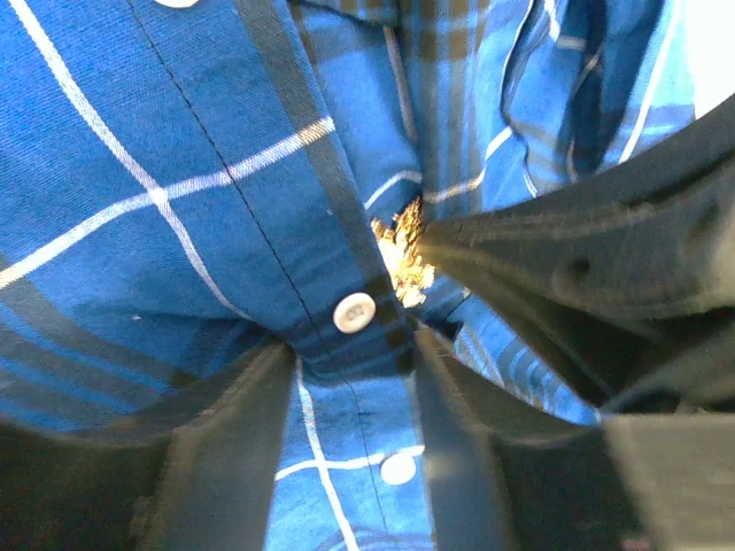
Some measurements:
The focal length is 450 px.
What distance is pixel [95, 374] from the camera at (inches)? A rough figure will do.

4

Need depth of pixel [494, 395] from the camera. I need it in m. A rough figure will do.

0.09

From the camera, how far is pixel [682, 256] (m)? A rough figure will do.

0.07

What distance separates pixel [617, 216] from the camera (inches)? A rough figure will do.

4

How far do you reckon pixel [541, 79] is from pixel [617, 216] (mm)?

106

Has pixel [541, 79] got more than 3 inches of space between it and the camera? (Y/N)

Y.

